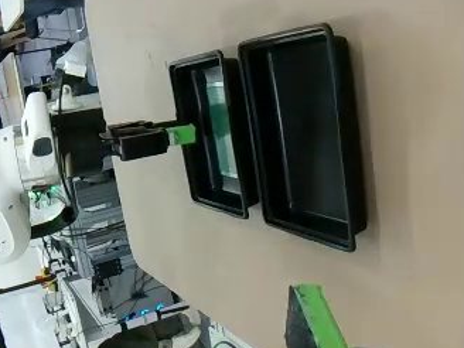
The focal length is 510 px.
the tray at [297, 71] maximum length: 190mm
